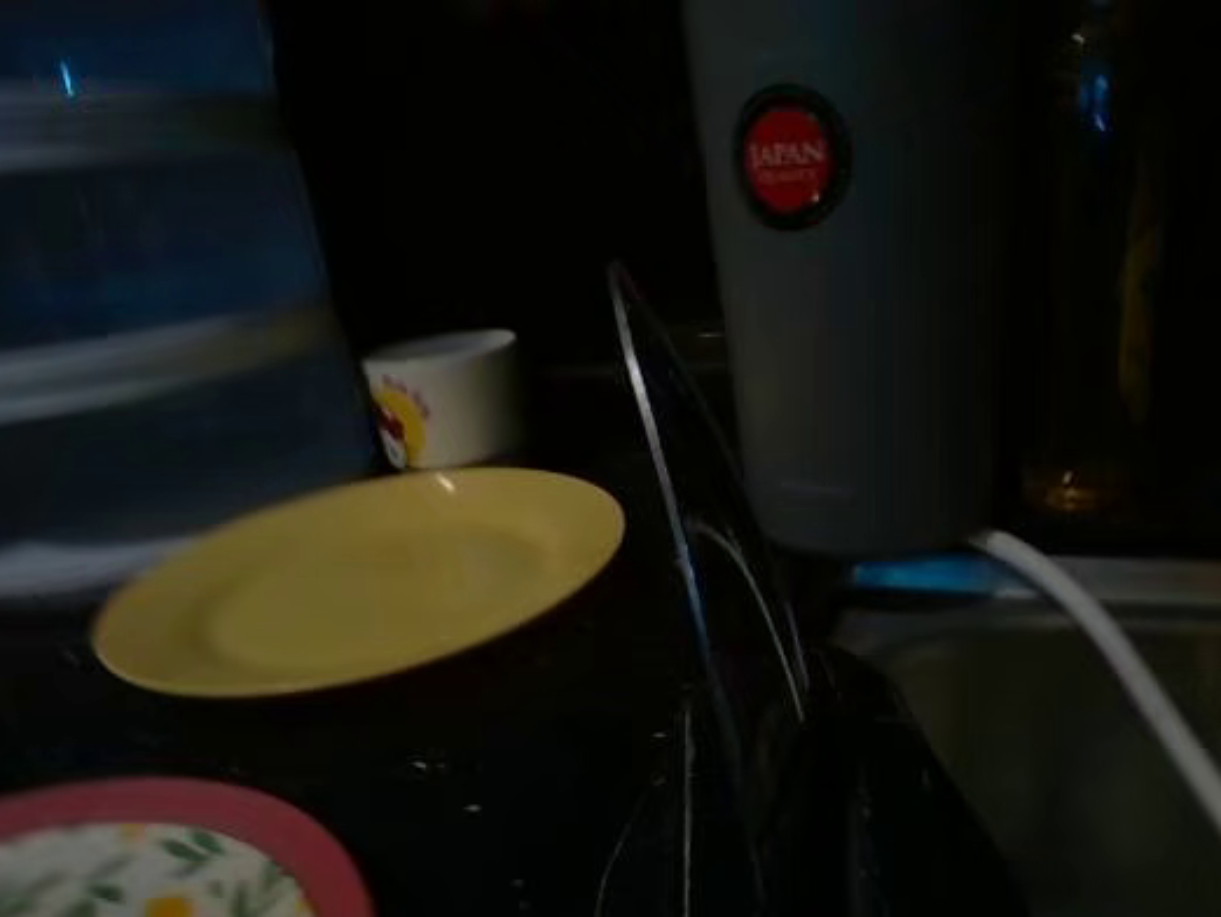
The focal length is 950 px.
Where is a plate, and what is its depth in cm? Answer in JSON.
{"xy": [356, 583], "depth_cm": 42.9}
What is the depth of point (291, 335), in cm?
48.1
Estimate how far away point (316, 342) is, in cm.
49.8
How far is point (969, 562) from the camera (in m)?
0.401
